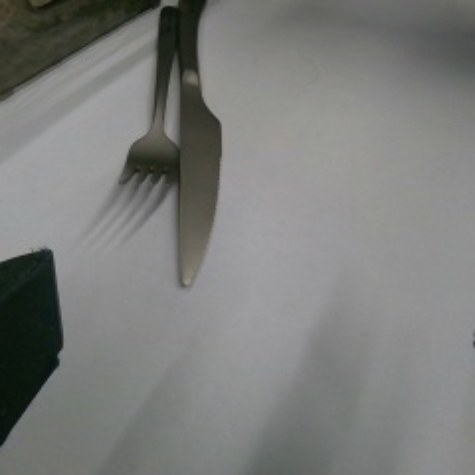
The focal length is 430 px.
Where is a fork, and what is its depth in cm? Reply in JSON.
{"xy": [151, 161], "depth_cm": 18.8}
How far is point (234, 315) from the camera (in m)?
0.15
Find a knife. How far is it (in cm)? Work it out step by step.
Pixel: (198, 123)
Endpoints: (181, 143), (220, 143)
Apparent span = 220 - 181 = 39 px
Real span ≈ 1.8 cm
Distance from the camera = focal length * real span / apparent span = 430 * 1.8 / 39 = 19.8 cm
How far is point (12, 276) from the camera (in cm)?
7.5
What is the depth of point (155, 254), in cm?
16.1
